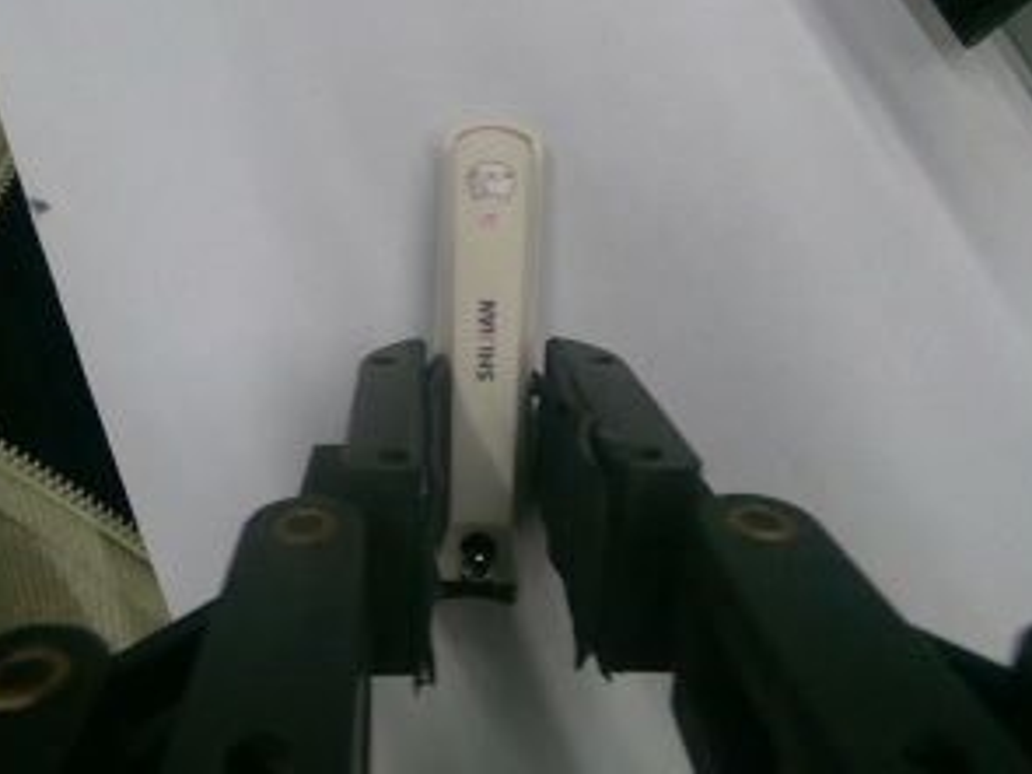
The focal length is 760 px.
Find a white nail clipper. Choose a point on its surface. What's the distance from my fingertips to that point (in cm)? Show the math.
Where the fingertips would meet: pixel (478, 412), depth ~ 11.2 cm
White nail clipper: pixel (495, 152), depth ~ 10.8 cm
Forward = object depth - fingertip depth = 10.8 - 11.2 = -0.4 cm
Right of the fingertips ~ 0.2 cm
Down from the fingertips ~ -3.7 cm
Straight-line distance = sqrt(forward**2 + right**2 + down**2) = sqrt((-0.4)**2 + 0.2**2 + (-3.7)**2) = 3.7 cm
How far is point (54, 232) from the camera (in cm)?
11.9
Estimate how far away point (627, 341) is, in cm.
11.3
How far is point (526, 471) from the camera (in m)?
0.10
